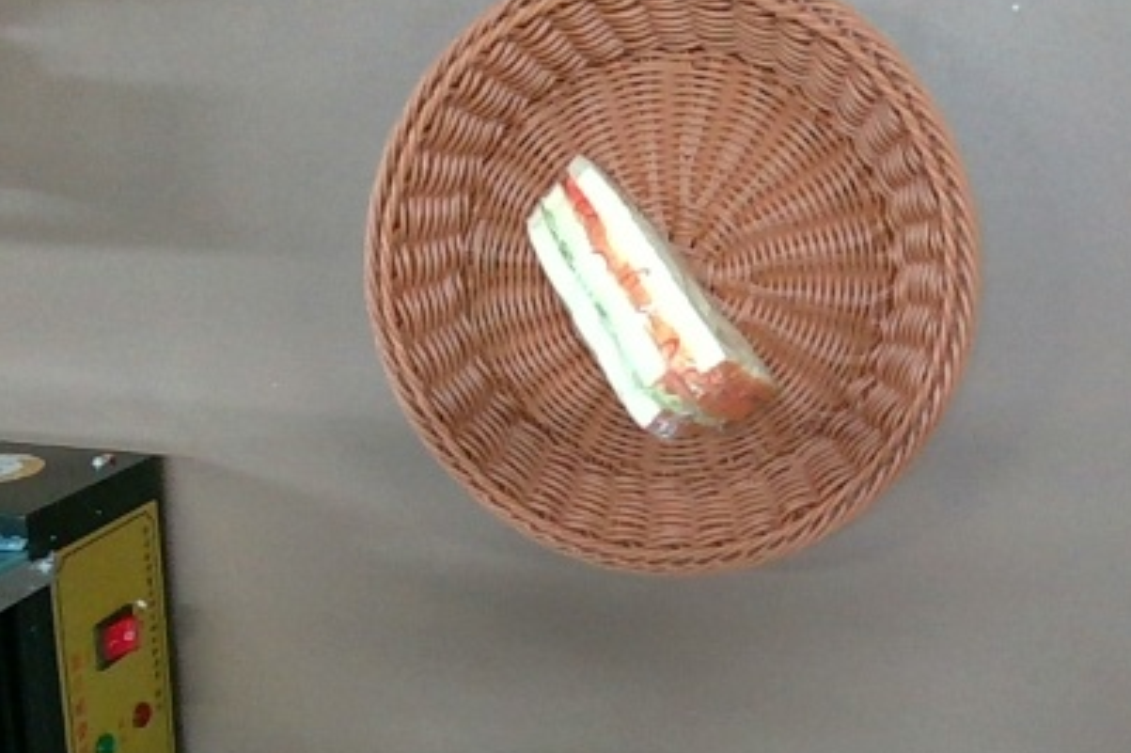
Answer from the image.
Input: Give your best guess for how wide the basket is.
a: 474mm
b: 290mm
c: 178mm
d: 774mm
Output: b
Input: From the camera, how far is the basket?
a: 542mm
b: 976mm
c: 1757mm
Output: a
